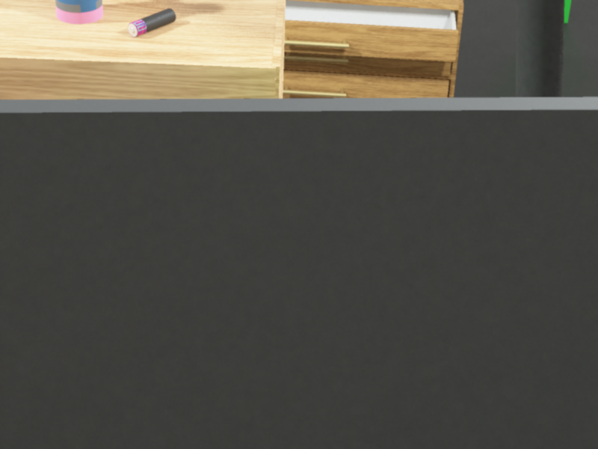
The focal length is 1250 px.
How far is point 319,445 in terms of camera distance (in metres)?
1.077

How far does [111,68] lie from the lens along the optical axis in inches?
57.98

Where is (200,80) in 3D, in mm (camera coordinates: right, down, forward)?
(-116, -170, 1479)

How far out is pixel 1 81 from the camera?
1484 mm

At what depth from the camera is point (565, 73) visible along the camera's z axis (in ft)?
12.062

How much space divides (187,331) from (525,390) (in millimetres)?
293

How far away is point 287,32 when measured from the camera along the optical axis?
284.5 cm

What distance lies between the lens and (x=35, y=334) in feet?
3.246

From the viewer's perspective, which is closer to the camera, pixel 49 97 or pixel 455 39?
pixel 49 97

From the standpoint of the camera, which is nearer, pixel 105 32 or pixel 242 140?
pixel 242 140

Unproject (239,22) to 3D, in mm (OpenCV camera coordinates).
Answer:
(-75, -254, 1577)

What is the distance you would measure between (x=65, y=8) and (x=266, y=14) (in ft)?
0.828

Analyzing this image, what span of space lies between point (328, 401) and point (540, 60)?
1.658 ft

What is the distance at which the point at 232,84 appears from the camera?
1.481 metres

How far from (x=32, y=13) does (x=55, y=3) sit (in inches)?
1.45

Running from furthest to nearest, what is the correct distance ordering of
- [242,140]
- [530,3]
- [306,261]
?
[530,3] → [306,261] → [242,140]

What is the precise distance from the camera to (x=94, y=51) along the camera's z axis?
4.888 ft

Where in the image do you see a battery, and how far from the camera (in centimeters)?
[151, 22], 153.1 centimeters
